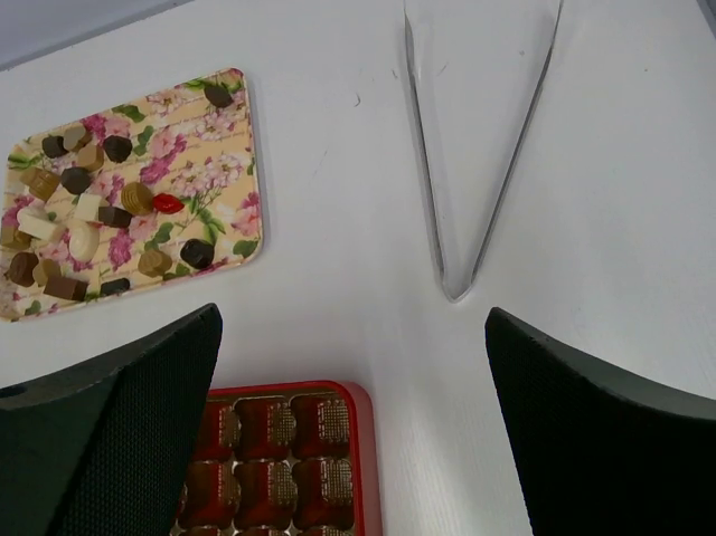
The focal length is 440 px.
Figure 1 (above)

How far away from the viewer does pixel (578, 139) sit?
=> 350 mm
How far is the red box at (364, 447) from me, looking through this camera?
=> 291 mm
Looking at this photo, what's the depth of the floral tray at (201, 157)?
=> 433 mm
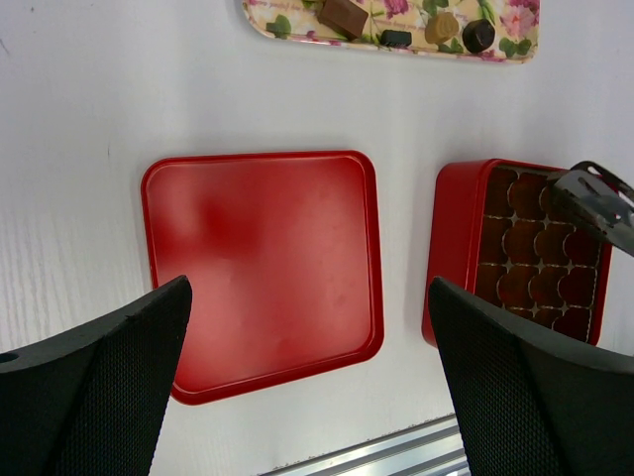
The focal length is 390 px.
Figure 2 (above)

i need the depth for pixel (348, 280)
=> 342 mm
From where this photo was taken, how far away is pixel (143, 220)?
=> 275 mm
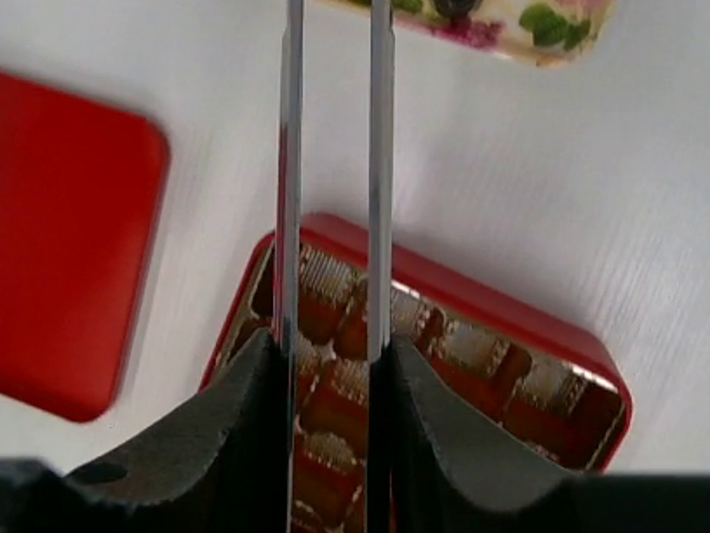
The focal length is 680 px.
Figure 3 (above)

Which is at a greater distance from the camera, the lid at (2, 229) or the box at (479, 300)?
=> the lid
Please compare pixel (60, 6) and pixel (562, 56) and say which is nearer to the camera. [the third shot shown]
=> pixel (562, 56)
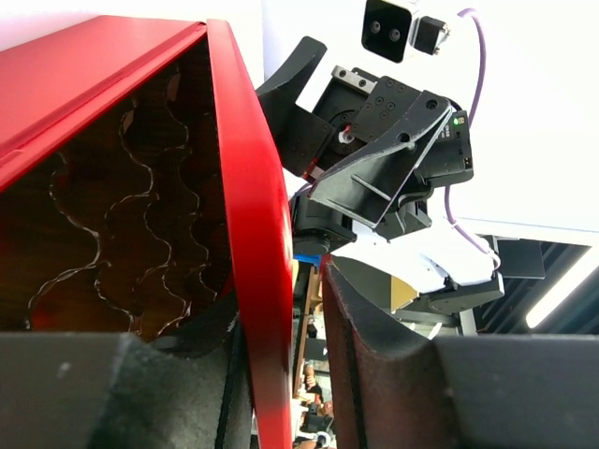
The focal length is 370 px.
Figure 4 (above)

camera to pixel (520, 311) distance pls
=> 3544 mm
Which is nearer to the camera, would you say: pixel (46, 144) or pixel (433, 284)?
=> pixel (46, 144)
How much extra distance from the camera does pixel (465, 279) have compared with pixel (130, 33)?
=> 360 mm
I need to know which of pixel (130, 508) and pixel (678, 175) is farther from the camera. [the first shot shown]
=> pixel (678, 175)
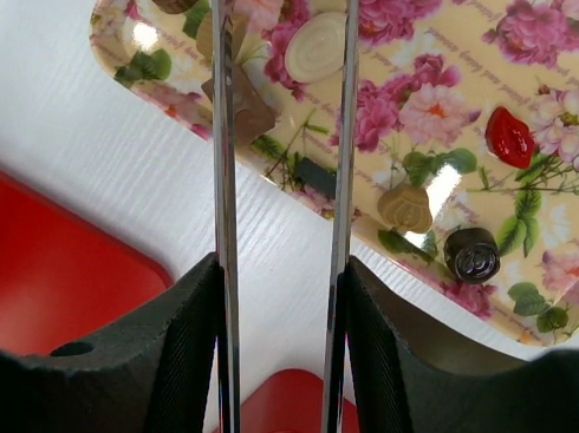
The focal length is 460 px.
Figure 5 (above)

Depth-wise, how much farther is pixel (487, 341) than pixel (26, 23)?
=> 36 mm
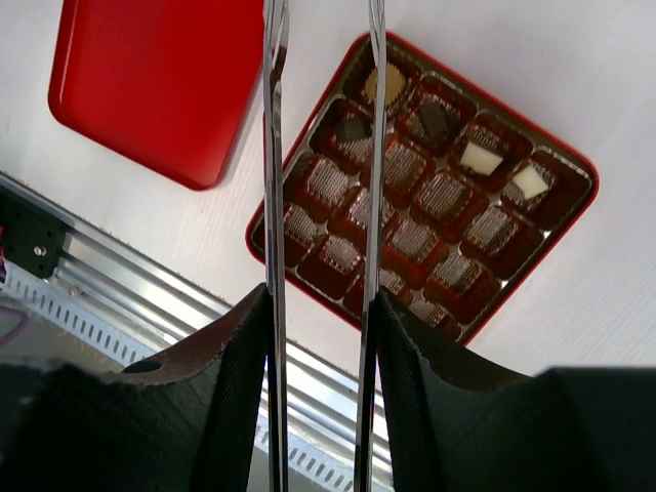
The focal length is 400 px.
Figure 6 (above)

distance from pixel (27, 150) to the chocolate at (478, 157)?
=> 426 mm
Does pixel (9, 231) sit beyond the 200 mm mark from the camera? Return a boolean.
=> true
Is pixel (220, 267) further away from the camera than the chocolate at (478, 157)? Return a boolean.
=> true
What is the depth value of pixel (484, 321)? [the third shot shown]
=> 293 mm
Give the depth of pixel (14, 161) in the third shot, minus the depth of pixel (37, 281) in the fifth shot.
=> 106 mm
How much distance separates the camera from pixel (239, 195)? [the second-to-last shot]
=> 252 mm
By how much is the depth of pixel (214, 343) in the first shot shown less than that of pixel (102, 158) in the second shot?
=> 118 mm
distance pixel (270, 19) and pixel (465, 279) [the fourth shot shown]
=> 520 mm
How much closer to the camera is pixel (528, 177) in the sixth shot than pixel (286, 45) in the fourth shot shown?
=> 370 mm
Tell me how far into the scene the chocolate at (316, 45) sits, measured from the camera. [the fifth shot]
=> 211 mm
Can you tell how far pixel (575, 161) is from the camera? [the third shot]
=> 327 mm
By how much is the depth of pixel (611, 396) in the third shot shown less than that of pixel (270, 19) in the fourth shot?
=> 310 mm
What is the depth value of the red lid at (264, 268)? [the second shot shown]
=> 312 mm
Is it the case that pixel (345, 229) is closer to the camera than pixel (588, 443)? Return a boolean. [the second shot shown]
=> false
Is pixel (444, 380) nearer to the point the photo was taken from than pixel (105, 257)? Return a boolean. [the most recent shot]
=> true
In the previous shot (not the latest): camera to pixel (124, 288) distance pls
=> 272 mm
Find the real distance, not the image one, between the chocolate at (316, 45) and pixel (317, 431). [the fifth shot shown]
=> 193 mm
